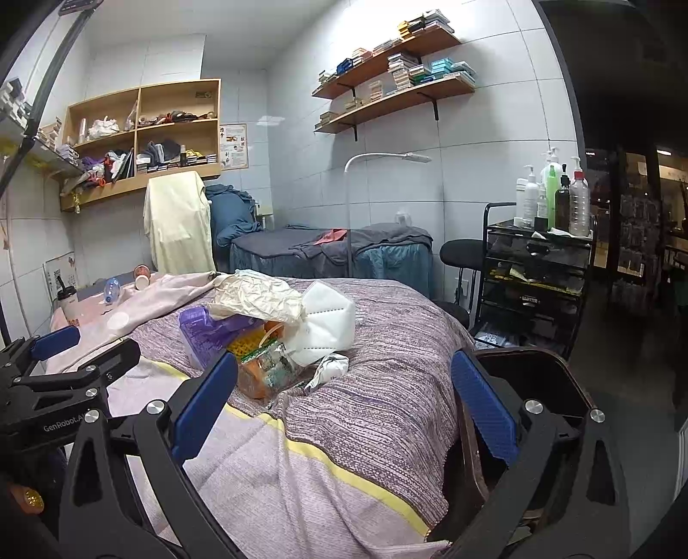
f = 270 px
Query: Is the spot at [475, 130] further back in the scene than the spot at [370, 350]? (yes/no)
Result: yes
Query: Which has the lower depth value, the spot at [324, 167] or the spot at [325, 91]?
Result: the spot at [325, 91]
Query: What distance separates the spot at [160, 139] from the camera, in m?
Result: roughly 1.54 metres
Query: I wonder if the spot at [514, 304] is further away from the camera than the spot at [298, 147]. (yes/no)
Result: no
